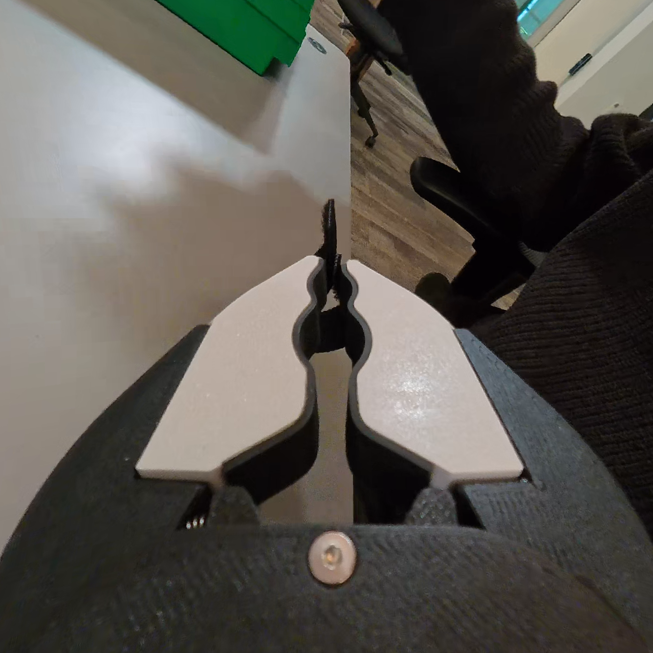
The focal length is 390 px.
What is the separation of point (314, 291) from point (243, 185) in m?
0.195

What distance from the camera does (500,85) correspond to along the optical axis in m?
0.358

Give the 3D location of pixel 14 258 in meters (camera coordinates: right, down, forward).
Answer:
(-0.125, -0.029, 0.161)

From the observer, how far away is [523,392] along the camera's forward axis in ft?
0.257

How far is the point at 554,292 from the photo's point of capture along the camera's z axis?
0.983 ft

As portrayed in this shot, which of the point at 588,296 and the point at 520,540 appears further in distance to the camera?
the point at 588,296

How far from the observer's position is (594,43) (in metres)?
2.570

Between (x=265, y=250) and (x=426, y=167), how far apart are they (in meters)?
0.276

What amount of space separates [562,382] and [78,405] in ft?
0.869

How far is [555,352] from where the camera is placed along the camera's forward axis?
267 millimetres

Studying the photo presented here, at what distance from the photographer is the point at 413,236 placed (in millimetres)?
2139

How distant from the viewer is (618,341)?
24.6 centimetres

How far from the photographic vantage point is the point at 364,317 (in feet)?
0.322

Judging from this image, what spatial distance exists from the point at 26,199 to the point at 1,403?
9.5cm

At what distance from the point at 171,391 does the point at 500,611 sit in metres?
0.063

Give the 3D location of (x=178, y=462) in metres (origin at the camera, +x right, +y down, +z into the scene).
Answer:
(-0.024, 0.022, 0.069)

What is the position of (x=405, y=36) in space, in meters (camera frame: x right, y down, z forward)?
(0.078, -0.287, 0.356)

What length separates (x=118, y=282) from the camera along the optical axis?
18.3 cm
